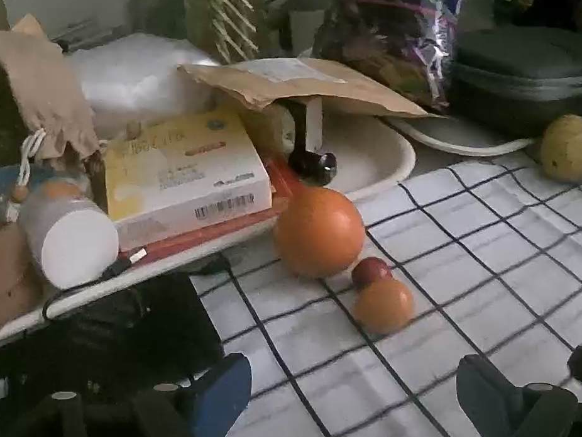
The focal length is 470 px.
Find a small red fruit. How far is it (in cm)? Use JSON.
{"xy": [371, 271], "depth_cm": 25.8}
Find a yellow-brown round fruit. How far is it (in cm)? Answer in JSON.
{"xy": [572, 149], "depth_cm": 33.4}
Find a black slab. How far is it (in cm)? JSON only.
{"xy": [107, 341], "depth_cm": 22.6}
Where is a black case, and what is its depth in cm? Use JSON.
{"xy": [535, 77], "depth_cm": 34.7}
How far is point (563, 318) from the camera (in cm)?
25.6
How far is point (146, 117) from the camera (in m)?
0.33
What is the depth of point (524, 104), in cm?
35.3
